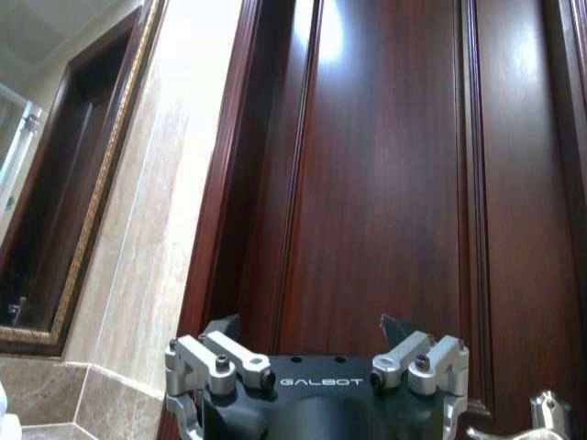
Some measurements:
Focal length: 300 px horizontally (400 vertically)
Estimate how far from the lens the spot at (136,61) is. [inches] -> That's 39.0 in.
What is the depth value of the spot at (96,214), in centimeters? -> Roughly 87.2 cm.
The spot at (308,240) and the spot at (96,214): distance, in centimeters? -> 63.9 cm or so.
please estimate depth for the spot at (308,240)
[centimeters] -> 70.6 cm from the camera.
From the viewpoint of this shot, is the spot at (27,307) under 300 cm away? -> Yes
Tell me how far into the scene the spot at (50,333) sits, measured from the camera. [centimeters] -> Depth: 74.0 cm.
